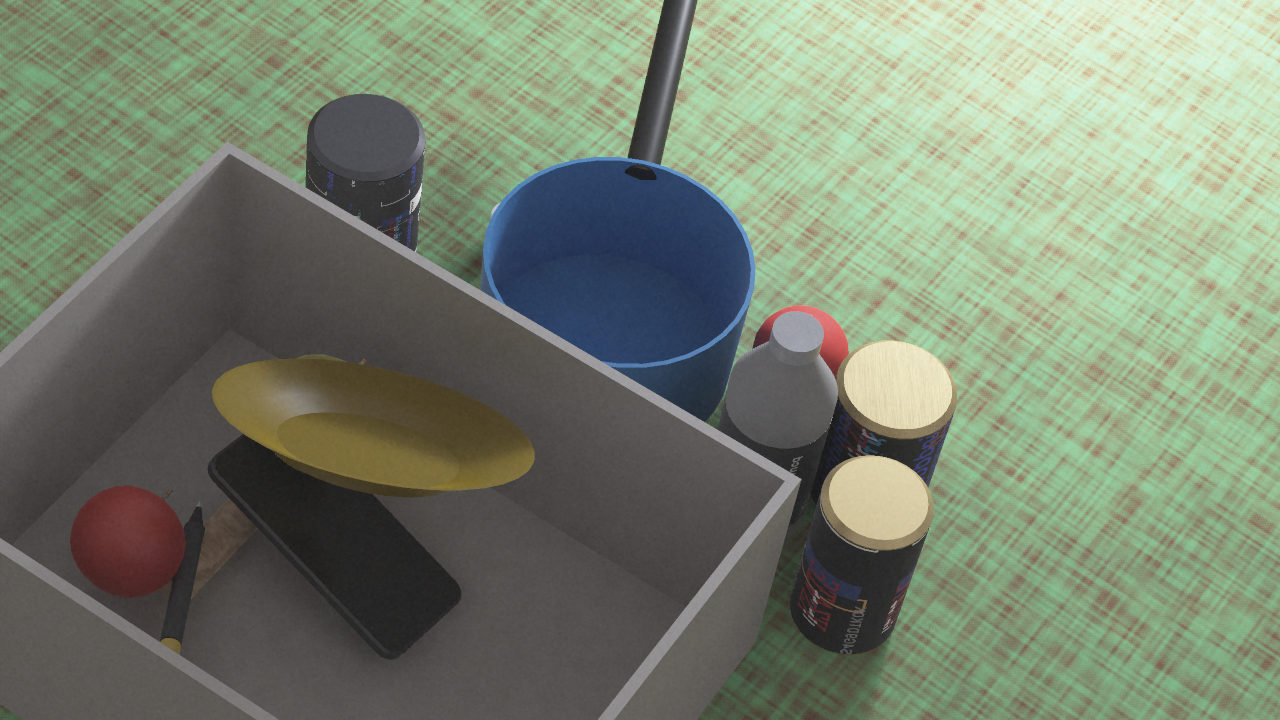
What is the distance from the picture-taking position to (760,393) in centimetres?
159.9

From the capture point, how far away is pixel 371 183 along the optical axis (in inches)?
67.12

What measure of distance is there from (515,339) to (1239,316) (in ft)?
1.820

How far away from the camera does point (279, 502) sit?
1607mm

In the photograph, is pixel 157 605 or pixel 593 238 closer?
pixel 157 605

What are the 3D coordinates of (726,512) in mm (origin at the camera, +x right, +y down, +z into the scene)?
(49, 87, 1572)

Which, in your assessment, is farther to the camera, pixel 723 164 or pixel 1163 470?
pixel 723 164

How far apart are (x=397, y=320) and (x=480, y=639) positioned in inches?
7.71

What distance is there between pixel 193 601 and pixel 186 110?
0.396 metres

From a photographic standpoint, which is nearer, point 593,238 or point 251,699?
point 251,699

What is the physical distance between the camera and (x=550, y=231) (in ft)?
5.870

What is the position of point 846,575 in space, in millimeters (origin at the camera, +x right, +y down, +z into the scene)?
(119, 125, 1589)

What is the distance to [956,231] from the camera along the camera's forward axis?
6.158 ft

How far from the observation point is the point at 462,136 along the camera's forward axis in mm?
1878

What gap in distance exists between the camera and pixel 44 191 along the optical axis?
5.922ft

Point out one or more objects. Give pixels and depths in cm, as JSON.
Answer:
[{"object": "can", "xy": [889, 409], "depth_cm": 163.5}, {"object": "pot", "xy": [631, 252], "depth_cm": 181.8}]

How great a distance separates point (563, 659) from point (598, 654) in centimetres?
2.1

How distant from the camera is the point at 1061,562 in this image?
5.634ft
